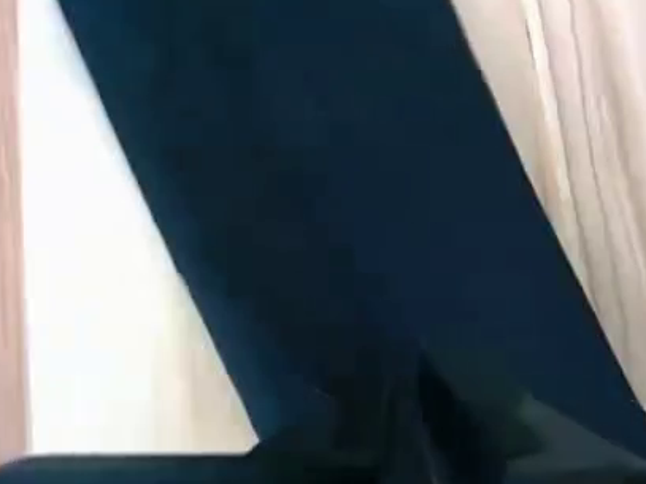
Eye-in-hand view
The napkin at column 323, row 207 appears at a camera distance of eighteen centimetres.
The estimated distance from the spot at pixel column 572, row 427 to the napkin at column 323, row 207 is twelve centimetres.
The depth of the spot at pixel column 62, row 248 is sixteen centimetres.
